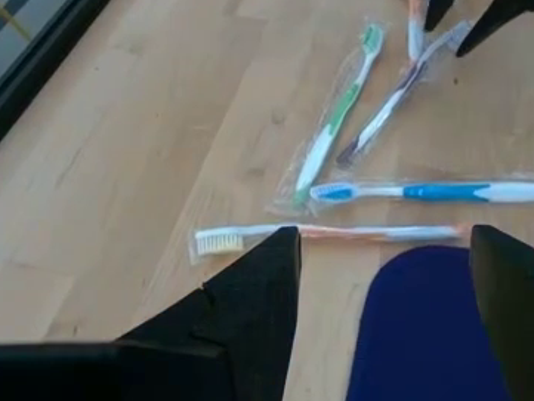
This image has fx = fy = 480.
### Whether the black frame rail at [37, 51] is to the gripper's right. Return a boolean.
false

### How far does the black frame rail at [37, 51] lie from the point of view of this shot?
39.4 centimeters

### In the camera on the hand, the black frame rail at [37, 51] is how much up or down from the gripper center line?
up 0.5 centimeters

